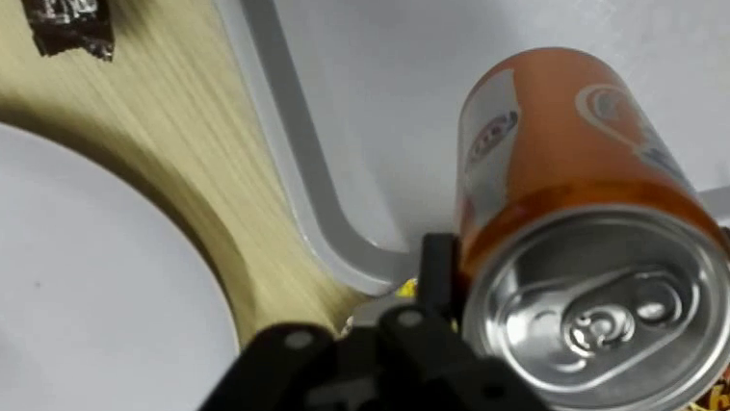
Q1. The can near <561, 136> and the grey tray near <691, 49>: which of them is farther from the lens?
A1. grey tray

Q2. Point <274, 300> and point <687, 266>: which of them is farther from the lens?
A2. point <274, 300>

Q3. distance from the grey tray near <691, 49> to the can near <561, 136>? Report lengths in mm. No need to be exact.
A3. 196

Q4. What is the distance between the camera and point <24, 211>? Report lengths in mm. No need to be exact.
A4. 369

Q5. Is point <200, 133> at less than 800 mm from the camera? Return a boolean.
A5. True

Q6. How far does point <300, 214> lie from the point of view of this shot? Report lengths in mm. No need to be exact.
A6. 345

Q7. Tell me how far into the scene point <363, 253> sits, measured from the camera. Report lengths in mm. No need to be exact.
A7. 362

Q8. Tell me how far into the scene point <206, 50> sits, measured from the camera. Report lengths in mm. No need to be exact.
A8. 330

